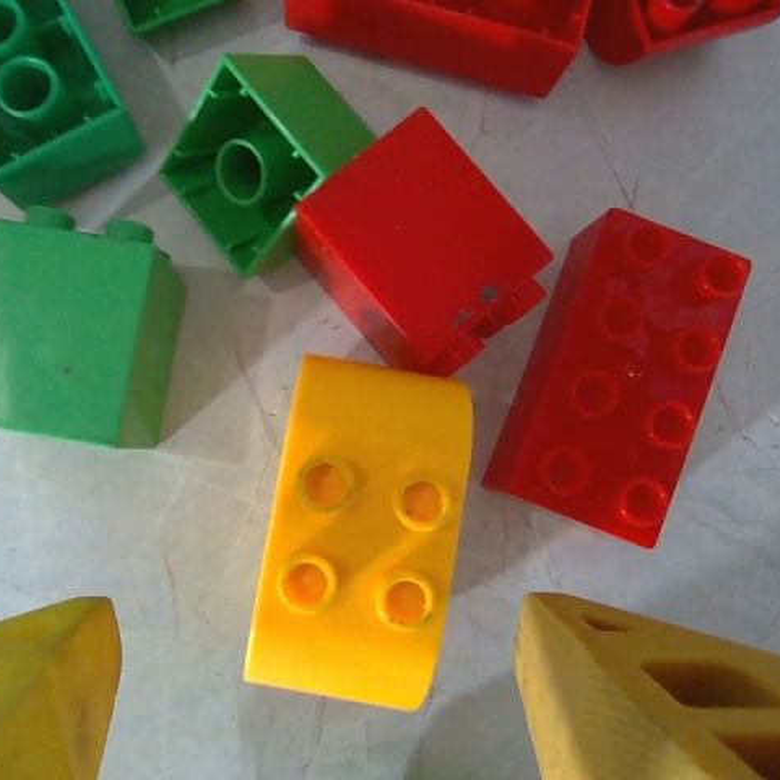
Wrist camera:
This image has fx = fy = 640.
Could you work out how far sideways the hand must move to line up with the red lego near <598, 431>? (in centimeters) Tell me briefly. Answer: 5.5 cm right.
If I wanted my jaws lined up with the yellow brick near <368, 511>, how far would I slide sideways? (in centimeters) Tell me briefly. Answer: Best guess: 0.8 cm right.
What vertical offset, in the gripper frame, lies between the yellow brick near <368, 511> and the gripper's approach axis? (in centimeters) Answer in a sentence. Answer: You need 0.8 cm up.
